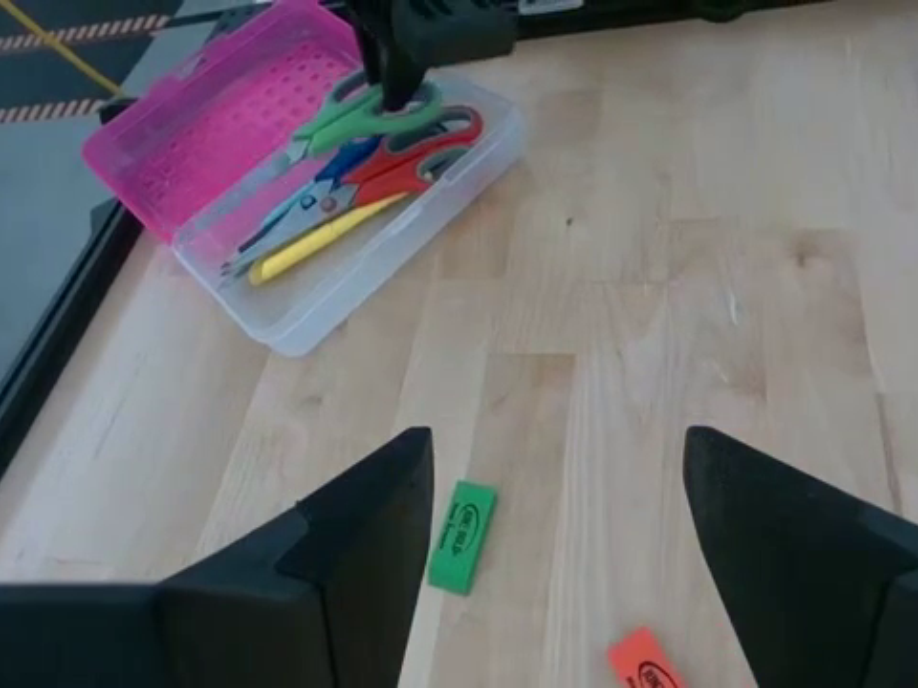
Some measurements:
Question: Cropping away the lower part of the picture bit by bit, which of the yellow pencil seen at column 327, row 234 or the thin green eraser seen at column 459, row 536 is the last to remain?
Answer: the yellow pencil

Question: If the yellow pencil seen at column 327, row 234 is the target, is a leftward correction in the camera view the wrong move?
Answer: no

